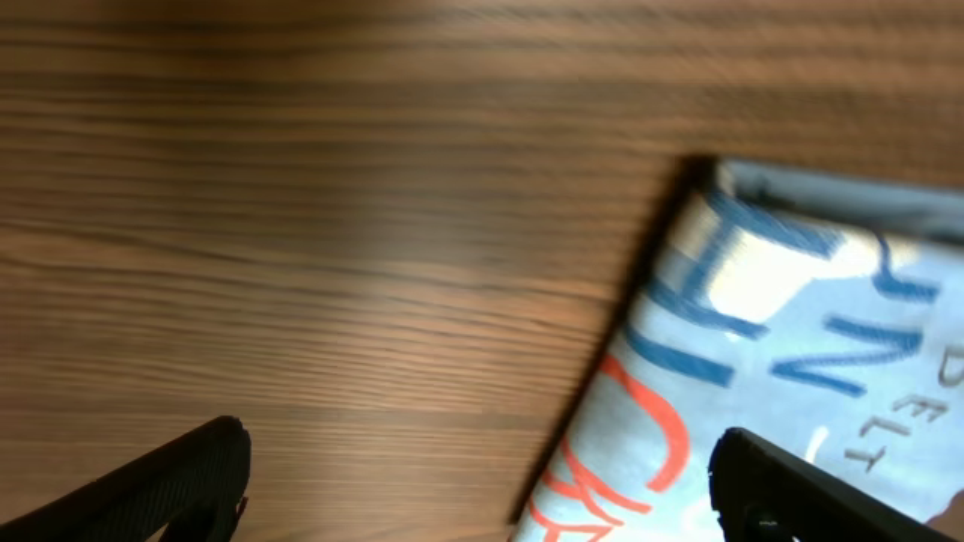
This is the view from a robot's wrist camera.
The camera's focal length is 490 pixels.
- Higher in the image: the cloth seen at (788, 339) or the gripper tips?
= the cloth seen at (788, 339)
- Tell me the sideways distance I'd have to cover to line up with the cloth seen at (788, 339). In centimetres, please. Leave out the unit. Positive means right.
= 9.3
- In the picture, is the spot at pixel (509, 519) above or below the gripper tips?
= below
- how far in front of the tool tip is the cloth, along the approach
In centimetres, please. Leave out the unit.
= 5.2
